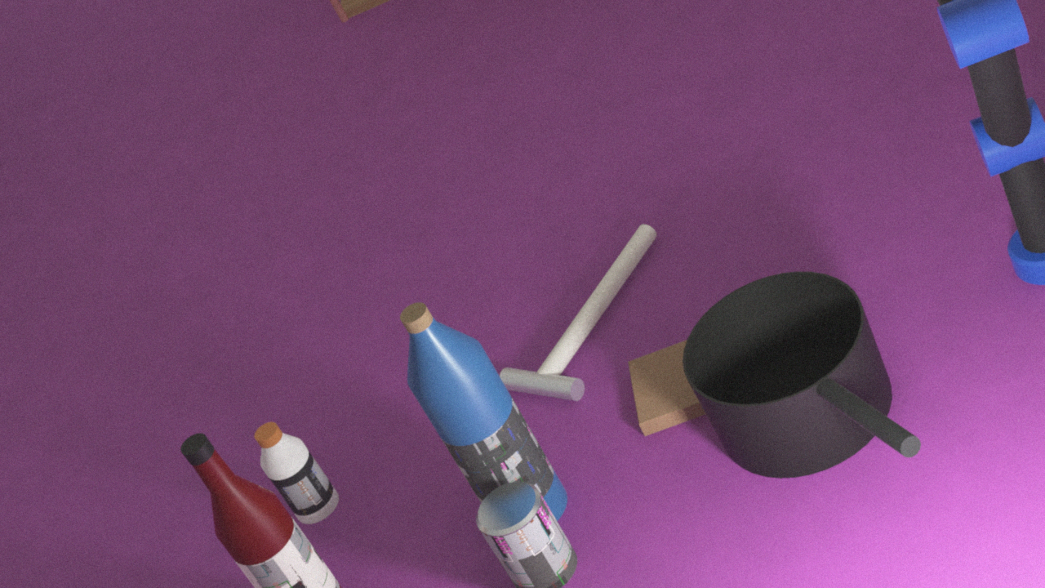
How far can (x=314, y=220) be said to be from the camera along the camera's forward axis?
281.9 cm

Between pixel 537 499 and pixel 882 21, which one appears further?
pixel 882 21

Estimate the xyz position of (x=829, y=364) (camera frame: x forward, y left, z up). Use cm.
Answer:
(214.8, -33.9, -7.8)

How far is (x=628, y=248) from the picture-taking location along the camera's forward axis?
241.9 cm

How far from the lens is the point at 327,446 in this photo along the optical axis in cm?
241.4

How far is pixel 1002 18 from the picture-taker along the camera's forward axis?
71.30 inches

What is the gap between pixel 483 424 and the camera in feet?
6.702

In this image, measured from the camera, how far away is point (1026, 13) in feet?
8.159

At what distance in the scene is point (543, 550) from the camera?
2.029 m

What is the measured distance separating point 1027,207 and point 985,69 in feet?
0.788

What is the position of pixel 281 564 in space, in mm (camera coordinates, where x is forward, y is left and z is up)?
(2068, 257, -288)

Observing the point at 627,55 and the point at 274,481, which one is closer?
the point at 274,481

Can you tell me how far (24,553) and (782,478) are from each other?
1.032 m

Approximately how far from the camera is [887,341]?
214.4 centimetres

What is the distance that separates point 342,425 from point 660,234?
0.468 meters

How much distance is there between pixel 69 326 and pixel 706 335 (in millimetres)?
1154

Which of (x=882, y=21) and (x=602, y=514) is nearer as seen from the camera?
(x=602, y=514)
